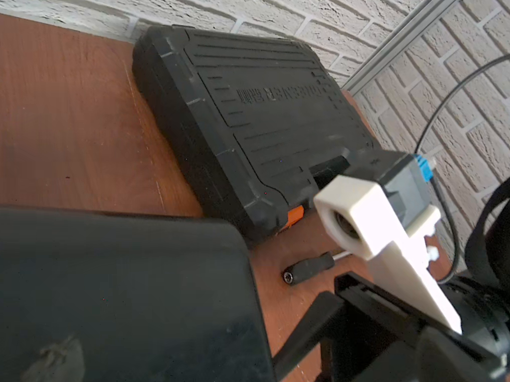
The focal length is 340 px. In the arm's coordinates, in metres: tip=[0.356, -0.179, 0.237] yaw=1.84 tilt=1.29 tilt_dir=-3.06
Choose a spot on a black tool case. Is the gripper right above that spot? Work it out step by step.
Black tool case: at (262, 127)
Where the gripper would land: (182, 378)
Offset right in the picture ≈ 0.106 m
Offset up in the picture ≈ 0.277 m
Picture right, in the arm's axes = (cos(yaw), sin(yaw)) = (cos(1.84), sin(1.84)) = (-0.266, 0.964)
Picture up, in the arm's axes = (-sin(yaw), cos(yaw)) = (-0.964, -0.266)
Move = offset right × picture right + offset up × picture up = 0.106 × (-0.266, 0.964) + 0.277 × (-0.964, -0.266) = (-0.295, 0.029) m
New position = tip + move = (0.356, -0.179) + (-0.295, 0.029) = (0.061, -0.150) m
Distance to move = √((-0.295)² + 0.029²) = 0.296 m
Lined up (within 0.02 m)? 0.296 ≥ 0.02, so no
